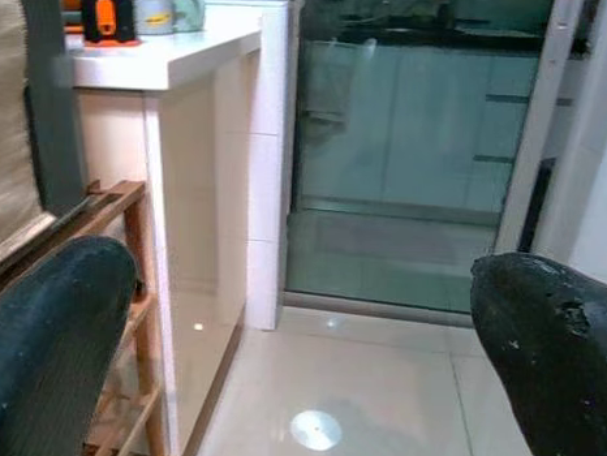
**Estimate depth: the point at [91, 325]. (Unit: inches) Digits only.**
3.0

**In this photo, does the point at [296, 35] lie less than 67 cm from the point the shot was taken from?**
No.

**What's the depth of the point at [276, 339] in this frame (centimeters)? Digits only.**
129.0

